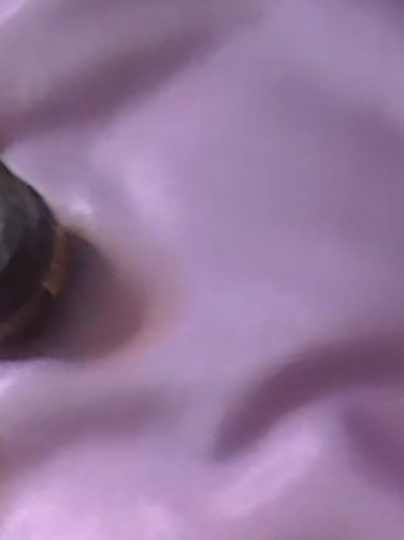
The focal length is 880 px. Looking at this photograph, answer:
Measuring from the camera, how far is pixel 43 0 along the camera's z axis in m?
0.311

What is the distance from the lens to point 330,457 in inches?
10.13

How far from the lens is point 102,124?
12.02 inches

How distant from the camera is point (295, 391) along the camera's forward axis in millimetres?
265

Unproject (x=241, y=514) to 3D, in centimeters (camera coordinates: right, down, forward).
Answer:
(1.1, 6.9, 25.0)

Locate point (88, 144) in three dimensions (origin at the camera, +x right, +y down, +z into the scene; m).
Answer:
(-0.039, -0.043, 0.302)

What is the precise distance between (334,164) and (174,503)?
0.123 meters

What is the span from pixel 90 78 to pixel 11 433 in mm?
125

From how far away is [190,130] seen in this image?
11.98 inches

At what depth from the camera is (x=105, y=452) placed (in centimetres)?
25.8

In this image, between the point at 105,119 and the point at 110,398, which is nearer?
the point at 110,398

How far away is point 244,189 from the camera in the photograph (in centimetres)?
29.8

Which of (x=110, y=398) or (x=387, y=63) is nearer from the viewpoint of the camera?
(x=110, y=398)

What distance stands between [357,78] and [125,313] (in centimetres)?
11.4

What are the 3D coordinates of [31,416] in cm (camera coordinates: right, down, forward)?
(-5.2, 4.5, 26.4)

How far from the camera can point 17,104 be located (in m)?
0.301

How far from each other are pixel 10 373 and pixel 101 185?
0.235 ft

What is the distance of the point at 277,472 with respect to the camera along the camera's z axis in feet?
0.841

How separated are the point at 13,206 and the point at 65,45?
0.085 meters

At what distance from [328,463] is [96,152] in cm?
12.9

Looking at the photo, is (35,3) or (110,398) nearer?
(110,398)
